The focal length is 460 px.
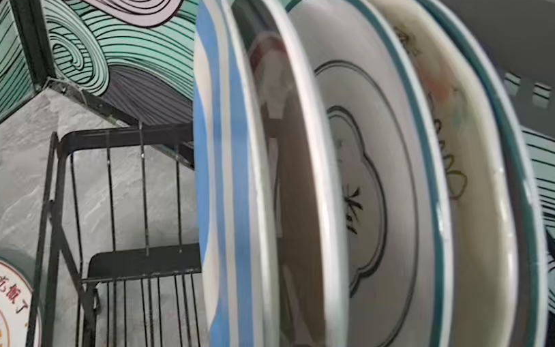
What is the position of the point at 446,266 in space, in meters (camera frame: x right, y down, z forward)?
(0.046, 0.024, 0.146)

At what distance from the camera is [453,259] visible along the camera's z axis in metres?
0.146

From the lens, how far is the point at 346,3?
0.615 feet

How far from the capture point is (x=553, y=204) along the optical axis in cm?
47.4

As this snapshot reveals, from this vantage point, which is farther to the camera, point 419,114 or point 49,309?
point 49,309

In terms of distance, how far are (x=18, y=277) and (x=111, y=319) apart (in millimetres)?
108

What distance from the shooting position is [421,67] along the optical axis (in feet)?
0.565

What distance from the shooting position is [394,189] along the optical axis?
0.183 metres

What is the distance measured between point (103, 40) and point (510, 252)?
564 mm

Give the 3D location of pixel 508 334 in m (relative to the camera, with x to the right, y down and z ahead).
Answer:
(0.065, 0.043, 0.156)

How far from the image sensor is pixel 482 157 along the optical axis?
0.156 m

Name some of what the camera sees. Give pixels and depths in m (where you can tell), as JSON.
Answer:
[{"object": "cream plate", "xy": [464, 163], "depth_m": 0.161}, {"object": "dark-rimmed plate", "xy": [292, 147], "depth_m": 0.149}, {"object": "racked striped plate", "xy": [220, 205]}, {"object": "black-ringed plate", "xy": [372, 170], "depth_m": 0.201}]

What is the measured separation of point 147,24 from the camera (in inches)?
21.08

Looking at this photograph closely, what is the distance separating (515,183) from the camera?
0.152 metres

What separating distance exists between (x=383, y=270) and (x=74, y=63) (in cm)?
59.7

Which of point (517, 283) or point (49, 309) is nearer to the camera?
point (517, 283)

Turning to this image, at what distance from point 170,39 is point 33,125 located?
0.786 feet
